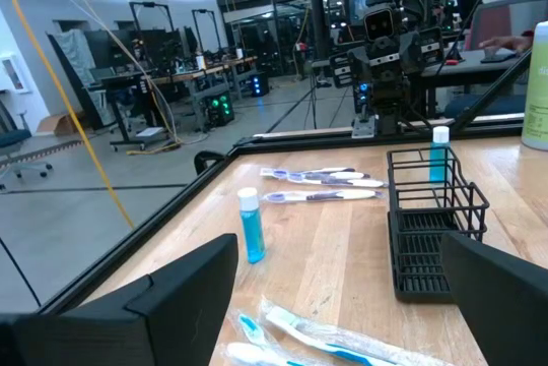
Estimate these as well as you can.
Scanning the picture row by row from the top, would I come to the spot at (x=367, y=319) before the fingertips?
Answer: no
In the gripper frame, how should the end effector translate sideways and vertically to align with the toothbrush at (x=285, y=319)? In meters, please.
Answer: 0.031 left, 0.170 down
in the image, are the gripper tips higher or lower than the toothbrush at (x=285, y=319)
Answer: higher
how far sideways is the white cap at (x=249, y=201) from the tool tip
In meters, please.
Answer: 0.079 left
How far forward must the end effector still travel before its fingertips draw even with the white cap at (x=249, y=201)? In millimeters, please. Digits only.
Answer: 258
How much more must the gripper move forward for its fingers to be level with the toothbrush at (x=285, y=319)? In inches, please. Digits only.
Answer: 6.0
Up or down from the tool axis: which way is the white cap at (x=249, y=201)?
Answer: down
